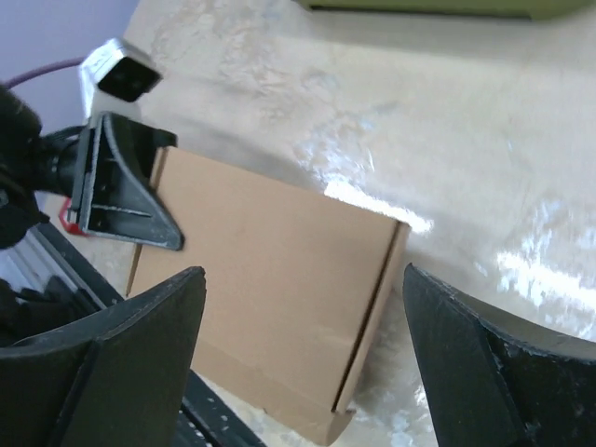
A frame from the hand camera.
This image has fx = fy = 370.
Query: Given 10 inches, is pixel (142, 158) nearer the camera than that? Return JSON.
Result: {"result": false}
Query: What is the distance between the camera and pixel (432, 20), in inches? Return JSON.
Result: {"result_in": 13.5}
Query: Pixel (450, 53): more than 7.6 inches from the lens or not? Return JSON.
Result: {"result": true}
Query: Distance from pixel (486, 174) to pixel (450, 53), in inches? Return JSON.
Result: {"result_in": 4.8}
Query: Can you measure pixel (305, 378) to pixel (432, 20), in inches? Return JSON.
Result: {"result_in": 13.3}
